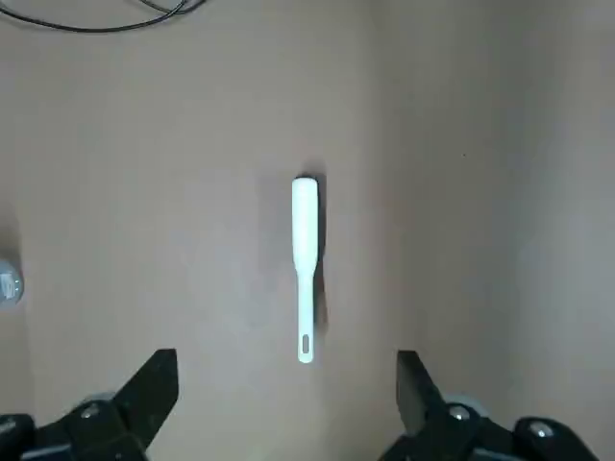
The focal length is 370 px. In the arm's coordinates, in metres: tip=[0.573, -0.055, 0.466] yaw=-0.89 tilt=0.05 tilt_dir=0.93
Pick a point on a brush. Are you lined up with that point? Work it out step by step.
Brush: pixel (305, 264)
Going straight down, the gripper lands at: (311, 247)
Error right in the picture ~ -0.010 m
Error up in the picture ~ -0.025 m
Picture right, in the arm's axes = (cos(yaw), sin(yaw)) = (cos(-0.89), sin(-0.89)) = (0.629, -0.777)
Picture up, in the arm's axes = (-sin(yaw), cos(yaw)) = (0.777, 0.629)
Move = error right * picture right + error up * picture up = -0.010 * (0.629, -0.777) + (-0.025) * (0.777, 0.629) = (-0.026, -0.008) m
New position = tip + move = (0.573, -0.055) + (-0.026, -0.008) = (0.547, -0.063) m
Length of the move = sqrt((-0.026)**2 + (-0.008)**2) = 0.027 m
Lined up (within 0.02 m)? 0.027 >= 0.02, so no
